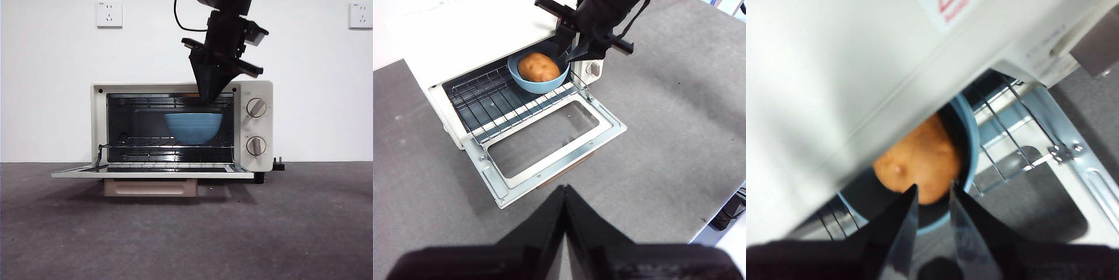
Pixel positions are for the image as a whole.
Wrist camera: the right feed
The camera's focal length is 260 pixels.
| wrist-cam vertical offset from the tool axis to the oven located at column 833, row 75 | 6 cm up. |
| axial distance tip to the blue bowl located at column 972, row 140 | 3 cm. |
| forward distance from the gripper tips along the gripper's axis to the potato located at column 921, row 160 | 4 cm. |
